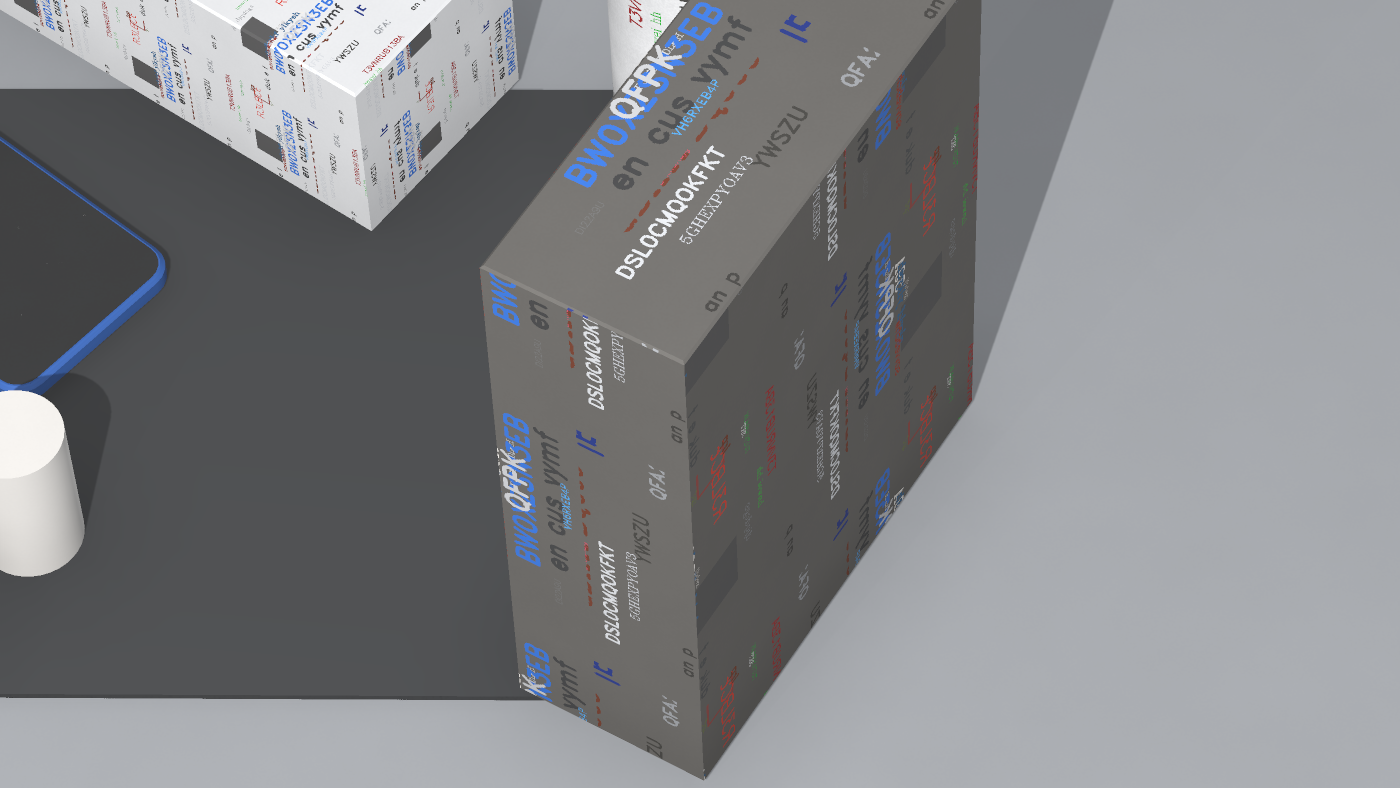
**Question:** I'd like the distance from the camera to the box near (730,351).
**Answer:** 1.51 m.

**Question:** Depth of the surface at (466,89) minus depth of the surface at (648,74)?
**Answer:** 0.24 m.

**Question:** What distance separates the surface at (893,111) from the camera?
**Answer:** 1.55 m.

**Question:** What is the depth value of the surface at (586,624)?
**Answer:** 1.62 m.

**Question:** Please estimate how far the surface at (893,111) lies from the box near (730,351).
**Answer:** 0.09 m.

**Question:** Camera-to-surface at (1320,410) range?
**Answer:** 1.73 m.

**Question:** The surface at (620,609) is how far from the camera?
**Answer:** 1.60 m.

